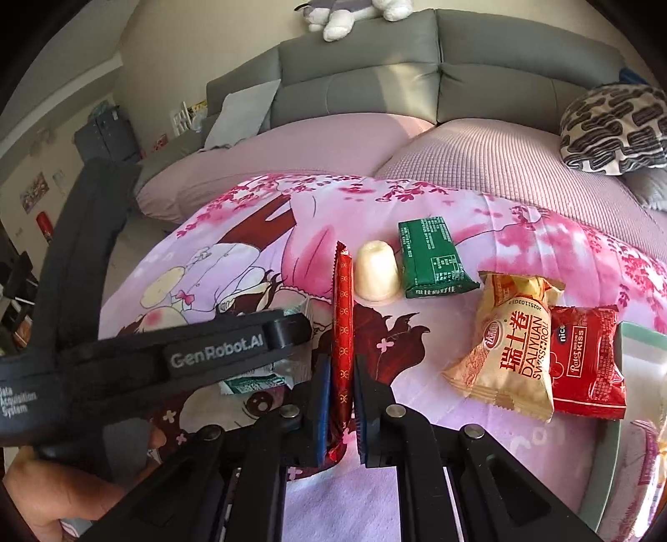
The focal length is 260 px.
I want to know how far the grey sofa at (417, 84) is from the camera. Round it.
0.61m.

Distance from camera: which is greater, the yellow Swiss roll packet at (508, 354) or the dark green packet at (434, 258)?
The dark green packet.

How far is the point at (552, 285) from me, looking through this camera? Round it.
0.12m.

